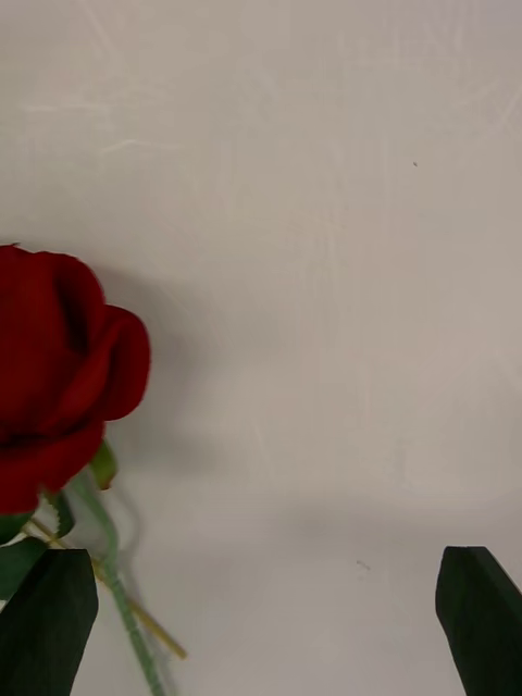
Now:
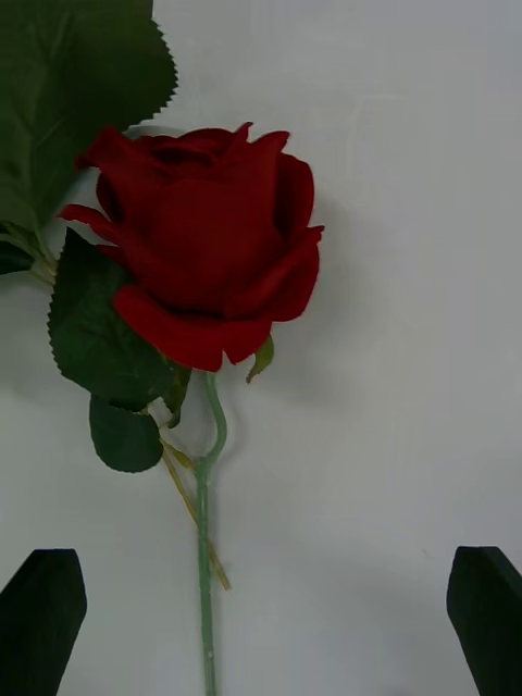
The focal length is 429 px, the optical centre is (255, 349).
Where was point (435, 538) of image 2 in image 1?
[352, 547]
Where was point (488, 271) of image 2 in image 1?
[288, 274]
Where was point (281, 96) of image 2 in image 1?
[30, 174]
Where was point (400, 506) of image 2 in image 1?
[306, 526]
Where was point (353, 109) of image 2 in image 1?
[100, 164]
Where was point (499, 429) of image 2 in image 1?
[364, 422]
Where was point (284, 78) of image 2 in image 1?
[26, 157]
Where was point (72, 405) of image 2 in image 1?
out of view
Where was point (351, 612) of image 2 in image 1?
[307, 643]
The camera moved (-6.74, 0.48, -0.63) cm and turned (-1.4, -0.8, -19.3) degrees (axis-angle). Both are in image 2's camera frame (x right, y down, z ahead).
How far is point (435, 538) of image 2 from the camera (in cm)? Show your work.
Same point in image 1: (352, 547)
Lens distortion: small
Without the rotation = (352, 547) rotated by (1.4, 0.8, 19.3) degrees = (288, 557)
Parallax in x = 288 - 435 = -147 px
Pixels from centre = 288 - 255 = 33 px
Depth = (focal length * move right - pixels from centre * move ahead) / parallax = (429 * (-6.74) - 33 * (-0.63)) / (-147) = (-2891.46 - (-20.79)) / (-147) = -2870.67 / (-147) = 19.5 cm
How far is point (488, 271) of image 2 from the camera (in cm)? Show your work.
Same point in image 1: (288, 274)
Lens distortion: small
Without the rotation = (288, 274) rotated by (1.4, 0.8, 19.3) degrees = (319, 279)
Parallax in x = 319 - 488 = -169 px
Pixels from centre = 319 - 255 = 64 px
Depth = (focal length * move right - pixels from centre * move ahead) / parallax = (429 * (-6.74) - 64 * (-0.63)) / (-169) = (-2891.46 - (-40.32)) / (-169) = -2851.14 / (-169) = 16.9 cm
